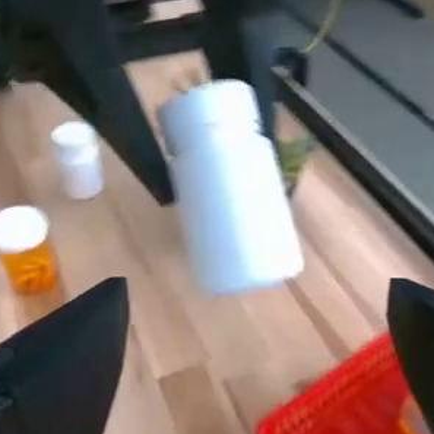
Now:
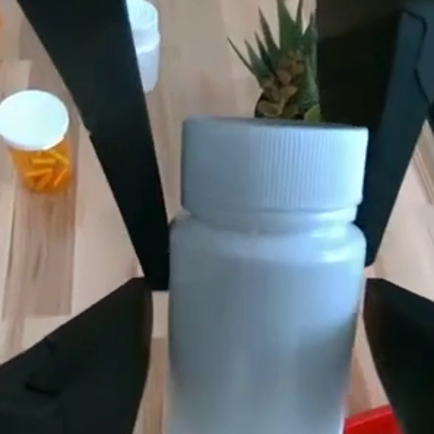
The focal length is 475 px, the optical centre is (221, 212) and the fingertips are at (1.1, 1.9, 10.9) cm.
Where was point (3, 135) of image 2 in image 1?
out of view
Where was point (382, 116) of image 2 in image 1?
[251, 77]
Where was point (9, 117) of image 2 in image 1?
out of view
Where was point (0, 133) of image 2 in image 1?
out of view
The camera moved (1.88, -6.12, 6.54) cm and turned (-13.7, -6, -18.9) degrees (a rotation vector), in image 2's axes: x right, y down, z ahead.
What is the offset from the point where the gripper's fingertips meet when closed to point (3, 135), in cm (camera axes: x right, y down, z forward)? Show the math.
Match in image 1: out of view, so can't triangulate
Estimated depth ≈ 29.4 cm
Right of the camera = (x − centre x) × depth ÷ focal length = (3 − 221) × 29.4 ÷ 475 = -13.5 cm
Down from the camera = (y − centre y) × depth ÷ focal length = (135 − 212) × 29.4 ÷ 475 = -4.8 cm
Offset = (right, down, depth) − fingertips = (-13.5, -4.8, 29.4) − (1.1, 1.9, 10.9) = (-14.6, -6.7, 18.5) cm
Is that point where the fingertips would close? no
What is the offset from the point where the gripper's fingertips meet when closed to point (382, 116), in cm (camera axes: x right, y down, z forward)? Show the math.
Match in image 1: (251, 77)
Lens distortion: small
Without the rotation = (251, 77) rotated by (13.7, 6, 18.9) degrees = (374, -30)
Disparity in y = -30 − 116 = -146 px
Pixels from centre = -30 − 212 = -242 px
Depth = (focal length × move down − pixels from centre × move ahead) ÷ disparity = (475 × (-6.12) − (-242) × 6.54) ÷ (-146) = (-2907 − (-1582.68)) ÷ (-146) = -1324.32 ÷ (-146) = 9.1 cm
Right of the camera = (x − centre x) × depth ÷ focal length = (382 − 221) × 9.1 ÷ 475 = 3.1 cm
Down from the camera = (y − centre y) × depth ÷ focal length = (116 − 212) × 9.1 ÷ 475 = -1.8 cm
Offset = (right, down, depth) − fingertips = (3.1, -1.8, 9.1) − (1.1, 1.9, 10.9) = (2.0, -3.7, -1.8) cm
Is that point where the fingertips would close? no
